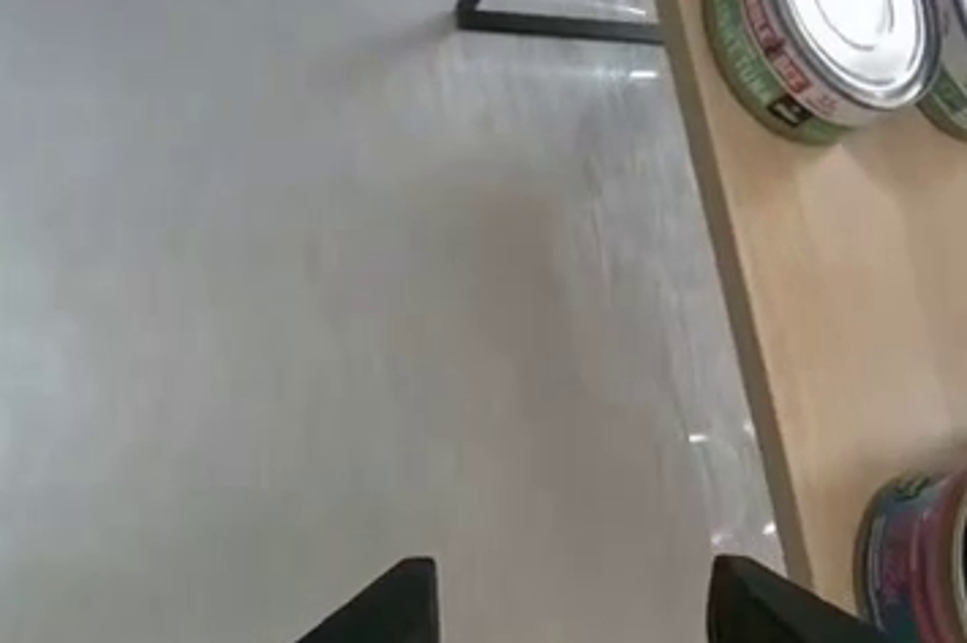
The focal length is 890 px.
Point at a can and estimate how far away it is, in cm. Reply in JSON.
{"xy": [826, 61], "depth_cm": 29.3}
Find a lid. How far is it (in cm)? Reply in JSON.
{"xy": [856, 17], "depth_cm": 30.0}
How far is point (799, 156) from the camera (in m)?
0.327
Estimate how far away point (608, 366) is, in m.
0.459
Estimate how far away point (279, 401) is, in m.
0.377
